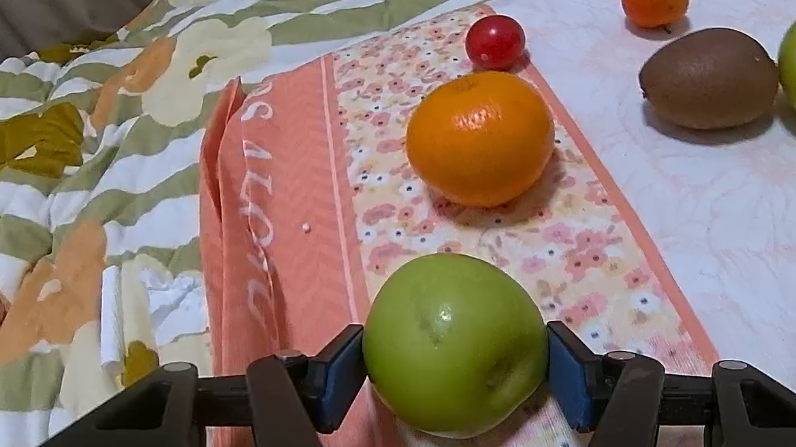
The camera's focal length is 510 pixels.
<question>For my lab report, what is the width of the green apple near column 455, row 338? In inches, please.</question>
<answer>Somewhere near 1.9 inches.</answer>
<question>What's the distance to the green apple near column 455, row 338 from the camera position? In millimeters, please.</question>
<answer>Roughly 119 millimeters from the viewpoint.</answer>
